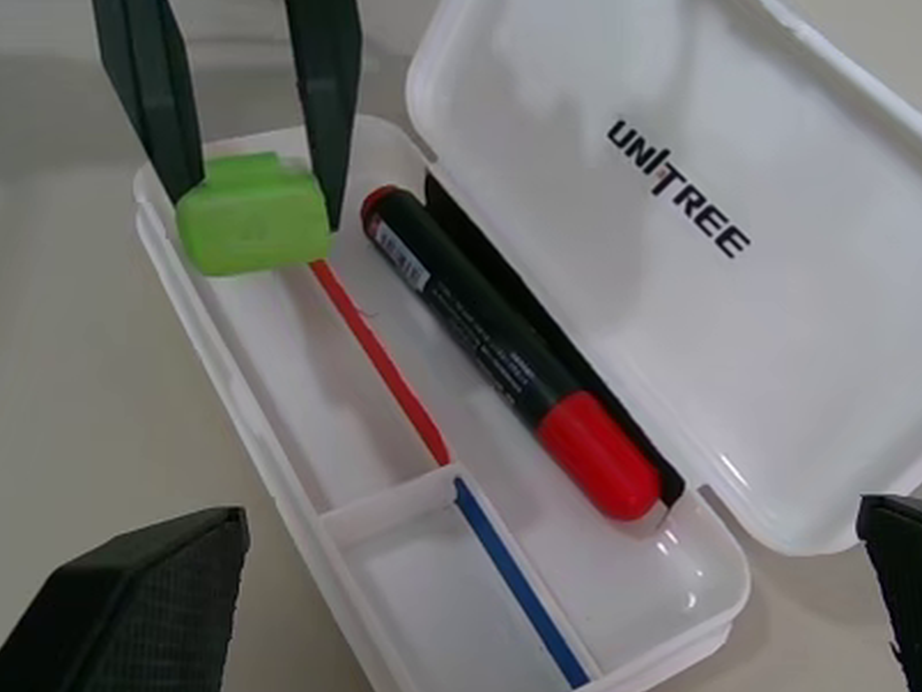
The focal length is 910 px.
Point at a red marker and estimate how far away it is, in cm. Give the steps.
Position in the image: (550, 401)
Endpoints: (485, 373), (535, 332)
Apparent span = √((535 − 485)² + (373 − 332)²) = 65 px
Actual span ≈ 1.6 cm
Depth = focal length × actual span ÷ apparent span = 910 × 1.6 ÷ 65 = 22.4 cm
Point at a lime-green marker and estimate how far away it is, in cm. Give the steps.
Position in the image: (258, 212)
Endpoints: (177, 225), (322, 200)
Apparent span = √((322 − 177)² + (225 − 200)²) = 147 px
Actual span ≈ 2.8 cm
Depth = focal length × actual span ÷ apparent span = 910 × 2.8 ÷ 147 = 17.3 cm
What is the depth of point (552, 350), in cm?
23.4
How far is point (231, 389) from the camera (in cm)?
21.9
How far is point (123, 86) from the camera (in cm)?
18.6
